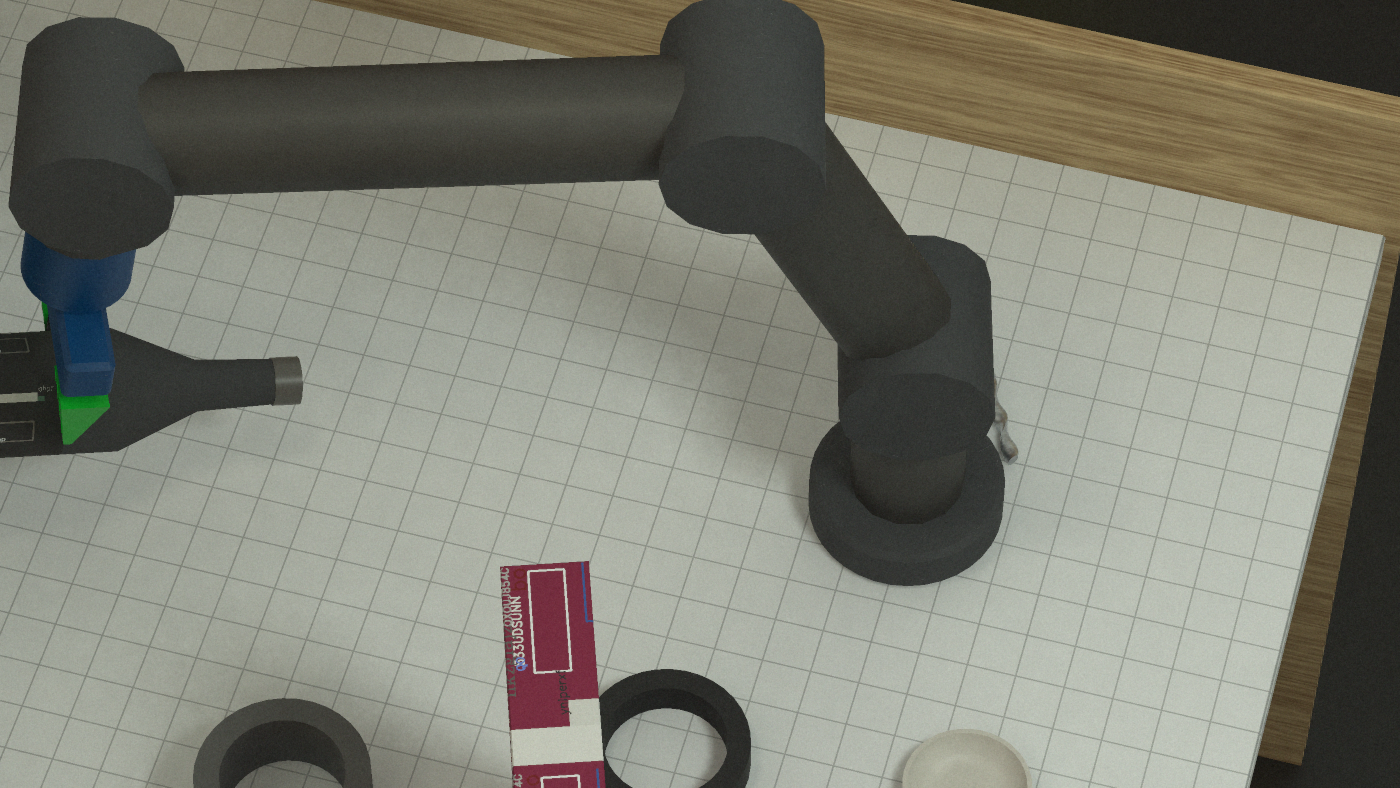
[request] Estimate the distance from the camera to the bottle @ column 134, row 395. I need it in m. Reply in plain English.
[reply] Depth: 3.15 m.
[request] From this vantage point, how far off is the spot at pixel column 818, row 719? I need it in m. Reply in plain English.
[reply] It's about 3.19 m away.
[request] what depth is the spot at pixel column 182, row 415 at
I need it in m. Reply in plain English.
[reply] That's 3.18 m.
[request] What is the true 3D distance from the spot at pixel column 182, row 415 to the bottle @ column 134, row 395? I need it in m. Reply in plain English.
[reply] I'd say 0.04 m.
